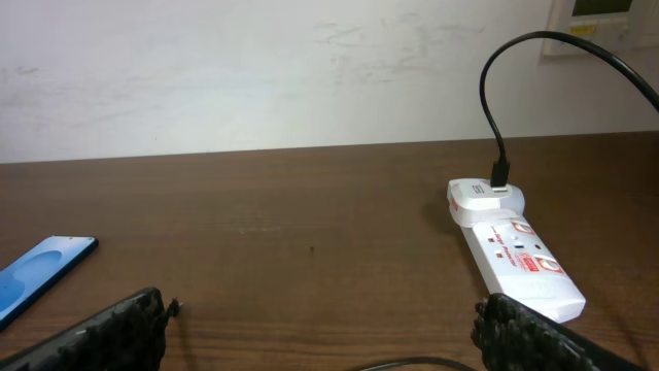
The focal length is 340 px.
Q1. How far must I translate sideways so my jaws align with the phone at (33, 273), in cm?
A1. 31.9cm to the left

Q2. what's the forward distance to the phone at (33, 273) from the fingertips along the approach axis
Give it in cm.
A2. 21.2cm

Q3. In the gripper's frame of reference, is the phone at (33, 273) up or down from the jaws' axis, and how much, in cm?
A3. 16.5cm down

